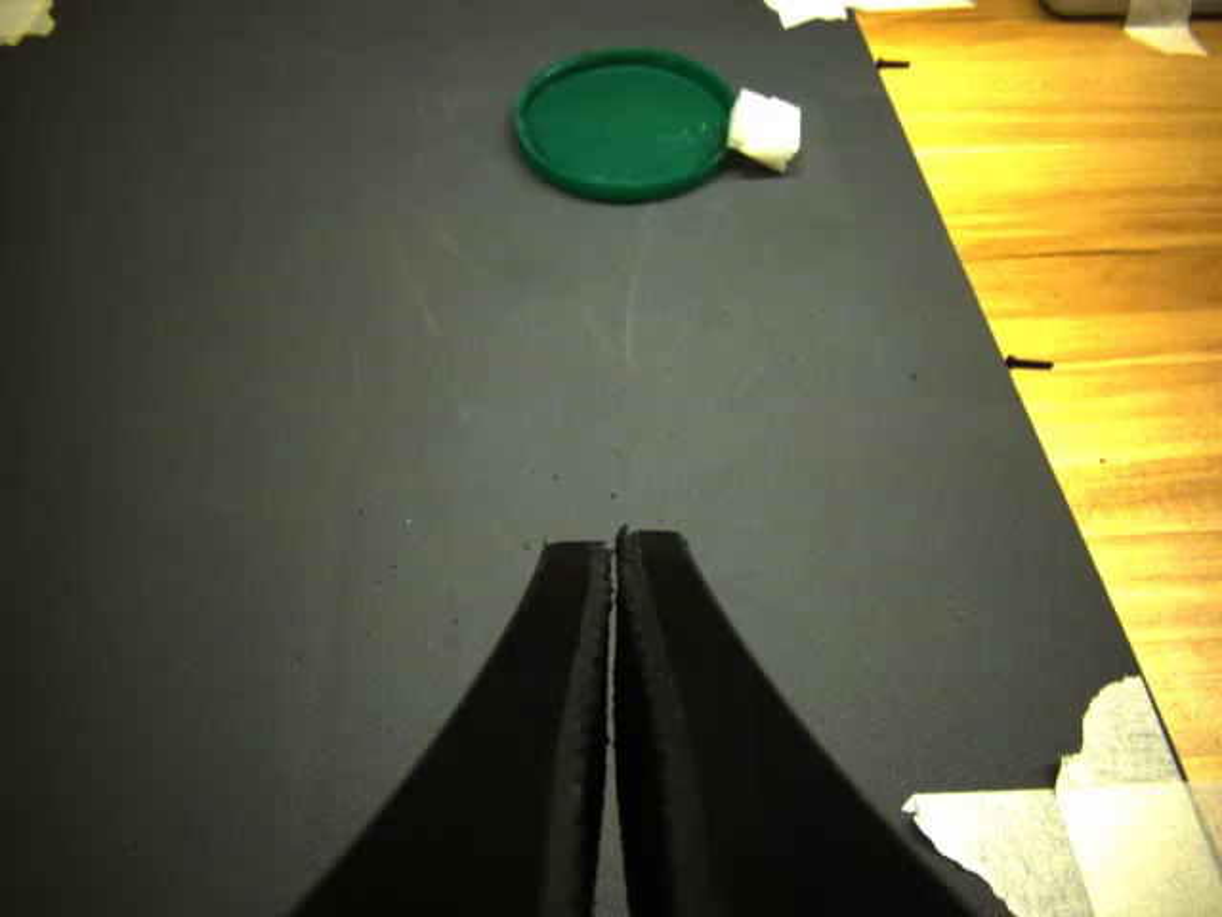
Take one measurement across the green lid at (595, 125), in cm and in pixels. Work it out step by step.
True span ~ 7.0 cm
Edges: (518, 125), (726, 125)
Span in the image = 726 - 518 = 208 px
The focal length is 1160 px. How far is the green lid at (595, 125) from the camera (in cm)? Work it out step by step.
Depth = focal length * true span / span in the image = 1160 * 7.0 / 208 = 39.0 cm
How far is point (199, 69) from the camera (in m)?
0.400
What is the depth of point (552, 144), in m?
0.377
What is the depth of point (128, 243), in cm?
34.8
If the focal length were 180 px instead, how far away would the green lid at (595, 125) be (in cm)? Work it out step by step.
Depth = focal length * true span / span in the image = 180 * 7.0 / 208 = 6.1 cm
